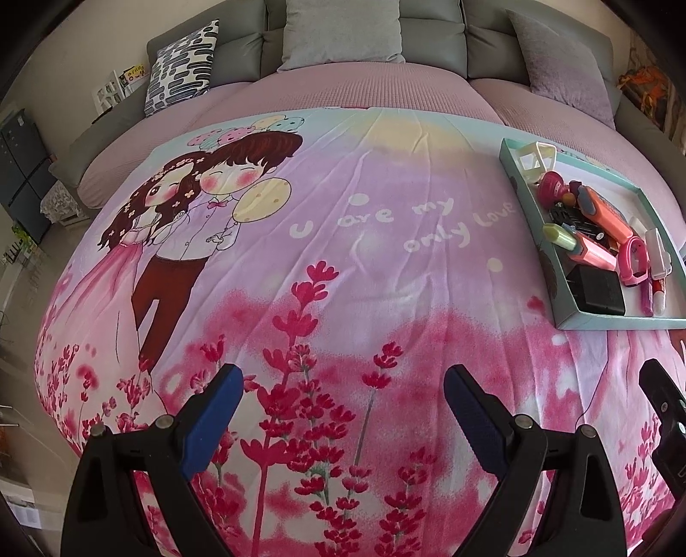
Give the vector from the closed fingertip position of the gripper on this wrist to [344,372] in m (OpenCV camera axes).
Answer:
(0.002, 0.012, 0.023)

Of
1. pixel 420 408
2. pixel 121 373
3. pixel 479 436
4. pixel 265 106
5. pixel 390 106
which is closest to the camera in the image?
pixel 479 436

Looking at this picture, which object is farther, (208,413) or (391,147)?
(391,147)

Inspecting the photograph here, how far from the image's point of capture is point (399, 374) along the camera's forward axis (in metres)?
0.149

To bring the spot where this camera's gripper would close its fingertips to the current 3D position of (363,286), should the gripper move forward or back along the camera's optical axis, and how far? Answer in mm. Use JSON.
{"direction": "forward", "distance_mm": 53}

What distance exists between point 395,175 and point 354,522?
286mm

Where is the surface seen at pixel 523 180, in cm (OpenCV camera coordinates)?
(17.4, -10.9, 19.0)

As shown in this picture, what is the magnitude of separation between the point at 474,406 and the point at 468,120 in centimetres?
41.7

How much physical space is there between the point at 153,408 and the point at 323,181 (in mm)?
255

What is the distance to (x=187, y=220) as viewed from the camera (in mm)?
248

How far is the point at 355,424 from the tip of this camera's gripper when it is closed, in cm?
3.9

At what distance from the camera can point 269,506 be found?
11.0 cm

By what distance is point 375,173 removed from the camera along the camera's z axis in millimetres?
247

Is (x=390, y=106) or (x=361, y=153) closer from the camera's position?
(x=361, y=153)

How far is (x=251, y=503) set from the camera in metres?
0.111

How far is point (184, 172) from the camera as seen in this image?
0.970 feet

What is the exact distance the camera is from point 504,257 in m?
0.184

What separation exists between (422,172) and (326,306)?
6.97 inches

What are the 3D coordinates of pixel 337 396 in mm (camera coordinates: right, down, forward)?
(-2, 59, 145)

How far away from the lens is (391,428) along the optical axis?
0.131 meters

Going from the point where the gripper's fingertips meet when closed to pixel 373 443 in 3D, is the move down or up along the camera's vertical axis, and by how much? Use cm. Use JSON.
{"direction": "down", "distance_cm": 4.7}

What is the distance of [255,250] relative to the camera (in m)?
0.212

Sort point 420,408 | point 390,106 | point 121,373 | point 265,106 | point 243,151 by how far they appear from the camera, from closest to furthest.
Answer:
point 420,408
point 121,373
point 243,151
point 390,106
point 265,106

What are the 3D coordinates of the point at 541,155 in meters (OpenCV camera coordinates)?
(0.205, -0.144, 0.183)

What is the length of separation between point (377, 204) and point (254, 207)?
121 mm

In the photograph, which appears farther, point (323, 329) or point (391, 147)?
point (391, 147)

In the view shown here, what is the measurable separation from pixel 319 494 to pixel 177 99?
1.228m
